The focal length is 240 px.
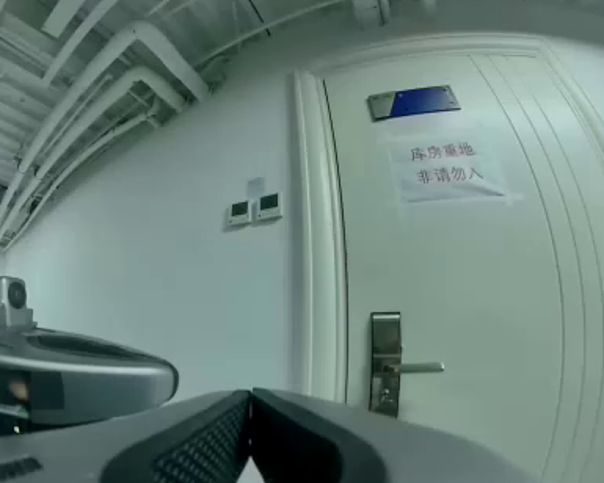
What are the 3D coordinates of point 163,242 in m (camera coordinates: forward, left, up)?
(0.872, 0.564, 0.008)

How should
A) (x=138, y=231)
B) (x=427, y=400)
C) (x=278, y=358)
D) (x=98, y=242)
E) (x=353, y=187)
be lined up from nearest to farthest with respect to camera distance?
(x=427, y=400)
(x=278, y=358)
(x=353, y=187)
(x=138, y=231)
(x=98, y=242)

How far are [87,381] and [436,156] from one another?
0.812m

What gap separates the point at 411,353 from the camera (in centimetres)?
52.0

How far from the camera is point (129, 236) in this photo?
972 millimetres

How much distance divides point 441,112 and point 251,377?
3.221 feet

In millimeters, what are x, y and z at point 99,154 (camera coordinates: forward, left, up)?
(1420, 1540, 753)

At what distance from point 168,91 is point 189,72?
157 mm

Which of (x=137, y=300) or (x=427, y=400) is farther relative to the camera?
(x=137, y=300)

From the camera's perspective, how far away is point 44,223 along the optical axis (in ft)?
5.438

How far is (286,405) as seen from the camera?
0.084m

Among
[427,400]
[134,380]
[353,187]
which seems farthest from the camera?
[353,187]

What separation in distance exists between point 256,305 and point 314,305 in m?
0.181

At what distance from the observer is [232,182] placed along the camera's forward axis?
84.1cm

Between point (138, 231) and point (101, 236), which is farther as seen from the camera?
point (101, 236)

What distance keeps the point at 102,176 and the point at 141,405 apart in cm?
186.5

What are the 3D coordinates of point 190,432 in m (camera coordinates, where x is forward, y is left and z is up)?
(0.053, 0.032, -0.059)

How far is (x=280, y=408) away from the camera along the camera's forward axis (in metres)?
0.081

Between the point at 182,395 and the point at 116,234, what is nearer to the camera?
the point at 182,395

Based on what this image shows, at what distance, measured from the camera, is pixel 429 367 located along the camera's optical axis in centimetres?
44.6

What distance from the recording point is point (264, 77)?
98.4 centimetres

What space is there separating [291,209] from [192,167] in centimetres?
54.1

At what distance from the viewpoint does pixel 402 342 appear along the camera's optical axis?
0.534 metres
